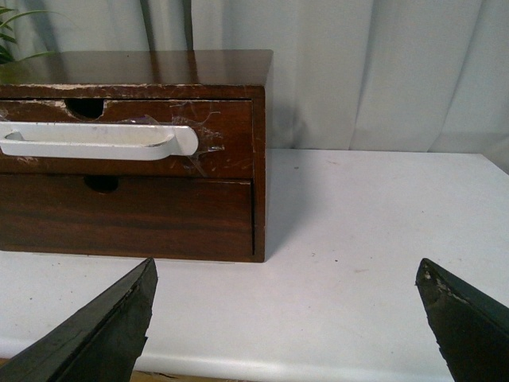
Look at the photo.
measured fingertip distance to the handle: 273 mm
